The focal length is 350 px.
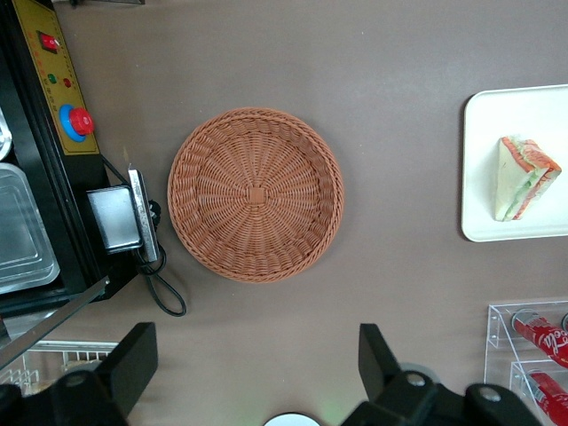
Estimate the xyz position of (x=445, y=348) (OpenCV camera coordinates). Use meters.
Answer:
(0.317, 0.261, 0.684)

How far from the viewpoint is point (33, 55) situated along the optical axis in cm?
47.3

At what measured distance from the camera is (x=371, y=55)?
573 mm

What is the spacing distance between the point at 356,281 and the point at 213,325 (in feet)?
0.961

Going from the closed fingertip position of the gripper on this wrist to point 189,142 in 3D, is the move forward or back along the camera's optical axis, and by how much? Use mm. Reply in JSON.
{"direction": "forward", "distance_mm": 386}

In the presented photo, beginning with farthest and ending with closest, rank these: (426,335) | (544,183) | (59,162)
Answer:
(426,335)
(544,183)
(59,162)

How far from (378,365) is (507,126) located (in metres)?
0.628

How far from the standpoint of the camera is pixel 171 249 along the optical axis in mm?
647

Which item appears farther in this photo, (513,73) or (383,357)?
(513,73)

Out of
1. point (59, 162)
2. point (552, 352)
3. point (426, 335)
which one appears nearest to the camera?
point (59, 162)

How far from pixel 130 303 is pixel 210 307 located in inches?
6.26

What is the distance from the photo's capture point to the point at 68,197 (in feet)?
1.651

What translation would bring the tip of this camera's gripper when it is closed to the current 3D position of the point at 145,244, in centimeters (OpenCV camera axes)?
(-21.6, -0.9, 39.5)

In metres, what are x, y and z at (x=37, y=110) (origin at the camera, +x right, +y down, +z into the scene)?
(-0.342, -0.147, 0.470)

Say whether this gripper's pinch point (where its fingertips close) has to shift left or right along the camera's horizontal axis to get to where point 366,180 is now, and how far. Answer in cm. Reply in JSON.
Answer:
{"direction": "right", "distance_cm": 15.6}

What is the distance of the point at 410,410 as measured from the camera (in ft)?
0.294

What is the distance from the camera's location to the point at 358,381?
2.302 ft

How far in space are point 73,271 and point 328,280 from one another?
429mm

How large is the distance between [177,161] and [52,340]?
46.8 cm

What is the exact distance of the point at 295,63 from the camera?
0.577 meters

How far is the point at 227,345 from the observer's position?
2.259 ft

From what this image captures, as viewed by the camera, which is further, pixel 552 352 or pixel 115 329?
pixel 115 329

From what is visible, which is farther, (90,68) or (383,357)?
(90,68)

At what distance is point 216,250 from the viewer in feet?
2.018

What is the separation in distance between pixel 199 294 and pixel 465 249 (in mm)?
512

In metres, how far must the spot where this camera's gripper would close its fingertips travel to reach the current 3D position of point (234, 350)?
0.576

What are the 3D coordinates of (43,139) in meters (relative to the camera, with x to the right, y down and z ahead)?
(-0.338, -0.109, 0.476)
